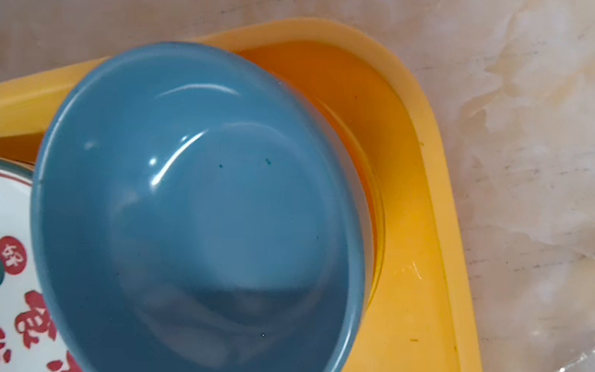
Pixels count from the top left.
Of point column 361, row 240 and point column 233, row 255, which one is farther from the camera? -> Point column 233, row 255.
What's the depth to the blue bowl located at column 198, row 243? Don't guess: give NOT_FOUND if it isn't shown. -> 7.9 in.
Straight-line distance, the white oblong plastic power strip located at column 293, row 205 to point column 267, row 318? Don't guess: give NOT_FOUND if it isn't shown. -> NOT_FOUND
